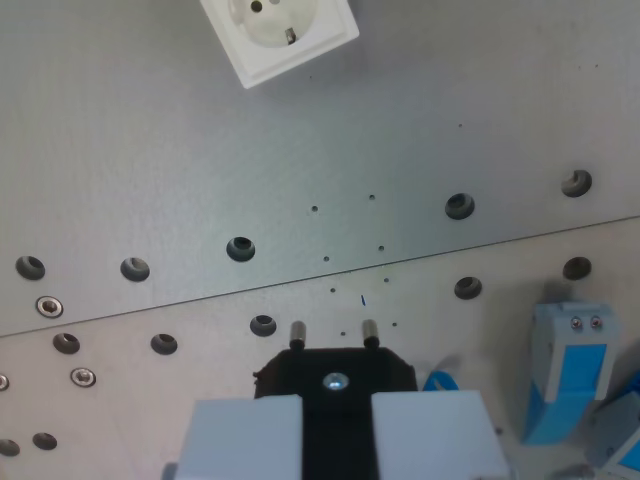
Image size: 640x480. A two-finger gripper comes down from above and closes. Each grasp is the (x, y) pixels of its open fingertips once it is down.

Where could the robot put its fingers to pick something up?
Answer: [[500, 379], [614, 371]]

